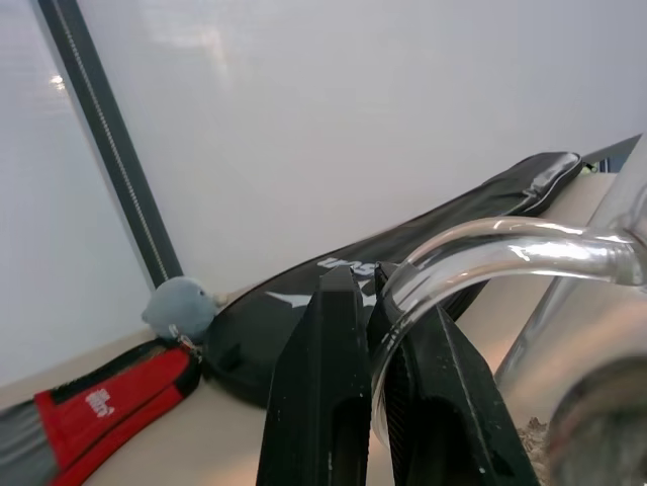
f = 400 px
Along the camera's viewing axis, point (x=152, y=424) is 318 mm out.
The camera sees the small grey plush at (x=179, y=306) at a depth of 405 mm.
Straight-line distance, point (x=392, y=288) to point (x=280, y=290): 381 mm.
Of the two, point (x=280, y=290) and point (x=275, y=380), the farther is point (x=280, y=290).
The real-world distance between point (x=329, y=58) and the small grey plush at (x=179, y=306) is approximately 570 mm.
Given point (x=329, y=58) and point (x=125, y=56), the farther one from the lens is point (x=329, y=58).
From the viewpoint of this photo, point (x=123, y=281) is 685 mm away.
